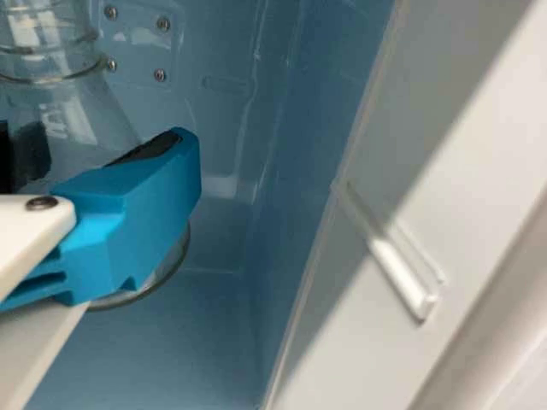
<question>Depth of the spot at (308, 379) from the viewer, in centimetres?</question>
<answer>17.9 cm</answer>
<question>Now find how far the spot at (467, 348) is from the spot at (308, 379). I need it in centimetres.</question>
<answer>10.1 cm</answer>
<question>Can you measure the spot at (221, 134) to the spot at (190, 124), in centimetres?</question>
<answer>2.4 cm</answer>
